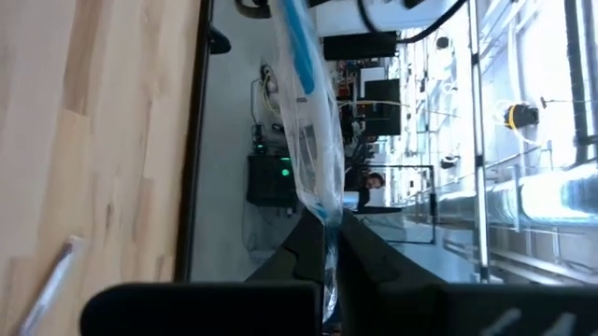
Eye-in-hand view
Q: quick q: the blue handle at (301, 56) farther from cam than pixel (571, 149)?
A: No
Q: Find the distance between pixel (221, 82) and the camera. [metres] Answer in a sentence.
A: The estimated depth of pixel (221, 82) from the camera is 2.477 m.
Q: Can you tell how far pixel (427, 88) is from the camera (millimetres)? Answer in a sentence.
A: From the viewpoint of this photo, pixel (427, 88) is 4509 mm away.
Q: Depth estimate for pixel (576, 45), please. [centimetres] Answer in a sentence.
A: From the viewpoint of this photo, pixel (576, 45) is 268.8 cm away.
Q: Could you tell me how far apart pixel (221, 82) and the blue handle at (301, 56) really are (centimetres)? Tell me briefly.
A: Straight-line distance, pixel (221, 82) to the blue handle at (301, 56): 256.3 cm.
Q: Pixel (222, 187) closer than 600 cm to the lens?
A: Yes
